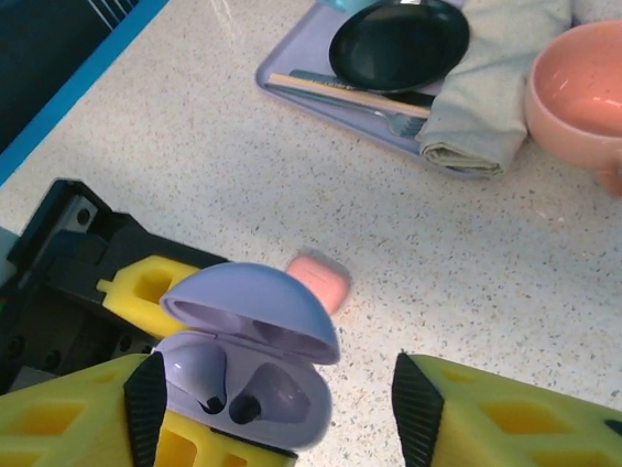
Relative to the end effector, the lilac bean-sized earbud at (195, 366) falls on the left.
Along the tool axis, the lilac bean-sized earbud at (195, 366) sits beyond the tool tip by 12 millimetres.
